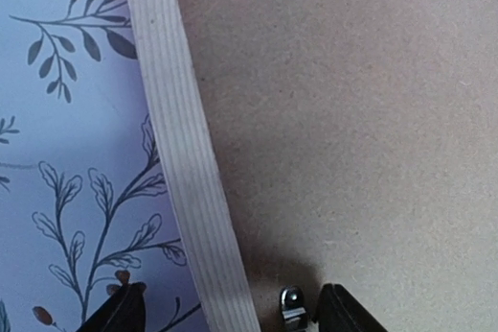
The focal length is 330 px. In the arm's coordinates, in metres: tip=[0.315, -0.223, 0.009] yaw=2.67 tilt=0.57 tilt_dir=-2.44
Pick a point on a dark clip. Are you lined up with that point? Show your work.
Dark clip: at (294, 314)
Where the gripper would land: (231, 302)
Error right in the image ≈ 0.022 m
Error up in the image ≈ -0.008 m
Image right, in the arm's axes = (cos(yaw), sin(yaw)) = (cos(2.67), sin(2.67)) = (-0.891, 0.454)
Image up, in the arm's axes = (-sin(yaw), cos(yaw)) = (-0.454, -0.891)
Move = error right × image right + error up × image up = 0.022 × (-0.891, 0.454) + (-0.008) × (-0.454, -0.891) = (-0.016, 0.017) m
Goal = tip + move = (0.315, -0.223) + (-0.016, 0.017) = (0.299, -0.206) m
Distance to move = √((-0.016)² + 0.017²) = 0.023 m
Lined up (within 0.02 m)? 0.023 ≥ 0.02, so no
